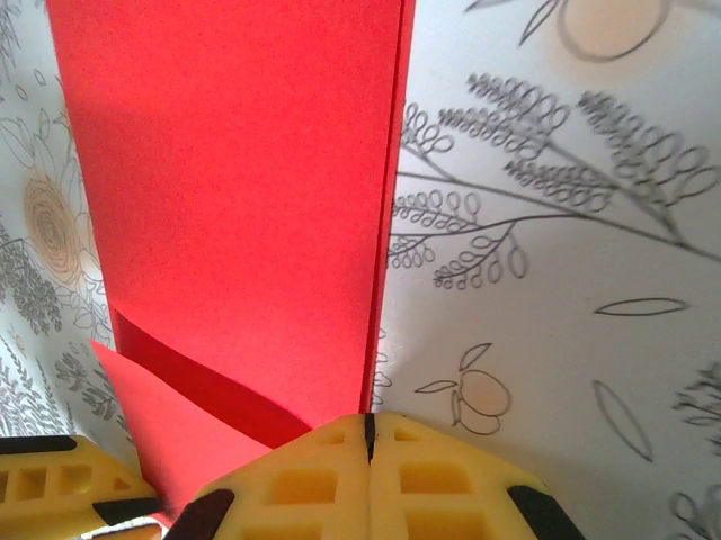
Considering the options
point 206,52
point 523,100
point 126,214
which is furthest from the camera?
point 126,214

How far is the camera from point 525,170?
0.065 m

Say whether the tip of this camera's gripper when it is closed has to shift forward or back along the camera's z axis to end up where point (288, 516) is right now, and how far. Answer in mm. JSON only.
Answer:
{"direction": "back", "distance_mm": 36}

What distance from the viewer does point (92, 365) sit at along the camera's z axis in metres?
0.172

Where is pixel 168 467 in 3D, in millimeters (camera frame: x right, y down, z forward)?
(-71, 72, 158)

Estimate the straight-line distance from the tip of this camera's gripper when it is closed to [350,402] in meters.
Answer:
0.008

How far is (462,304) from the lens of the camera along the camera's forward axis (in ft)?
0.250

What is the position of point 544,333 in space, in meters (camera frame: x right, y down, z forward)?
(0.029, 0.010, 0.070)

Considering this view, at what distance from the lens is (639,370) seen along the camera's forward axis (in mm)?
63

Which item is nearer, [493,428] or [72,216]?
[493,428]

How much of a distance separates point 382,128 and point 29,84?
0.430 feet

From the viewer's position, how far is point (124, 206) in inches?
5.01

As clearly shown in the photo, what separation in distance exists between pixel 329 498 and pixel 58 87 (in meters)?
0.138

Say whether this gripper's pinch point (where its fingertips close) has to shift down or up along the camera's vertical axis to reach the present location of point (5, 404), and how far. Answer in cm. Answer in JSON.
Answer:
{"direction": "down", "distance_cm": 4.5}

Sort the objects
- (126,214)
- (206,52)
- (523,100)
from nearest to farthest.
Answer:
1. (523,100)
2. (206,52)
3. (126,214)

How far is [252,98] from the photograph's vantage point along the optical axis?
8.9cm

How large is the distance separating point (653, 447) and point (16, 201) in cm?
21.3

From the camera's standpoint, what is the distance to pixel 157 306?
133mm

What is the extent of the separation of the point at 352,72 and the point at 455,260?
3.7cm

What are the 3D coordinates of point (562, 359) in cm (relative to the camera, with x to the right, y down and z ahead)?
(3.1, 1.4, 6.9)

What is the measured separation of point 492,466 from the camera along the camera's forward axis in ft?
0.226

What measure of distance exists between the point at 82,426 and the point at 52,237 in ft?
0.303

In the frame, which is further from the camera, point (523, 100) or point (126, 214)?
point (126, 214)

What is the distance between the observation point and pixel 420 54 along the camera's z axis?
0.224 ft

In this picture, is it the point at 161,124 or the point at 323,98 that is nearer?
the point at 323,98

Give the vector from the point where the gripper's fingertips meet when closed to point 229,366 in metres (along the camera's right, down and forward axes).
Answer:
(-0.038, -0.009, 0.027)
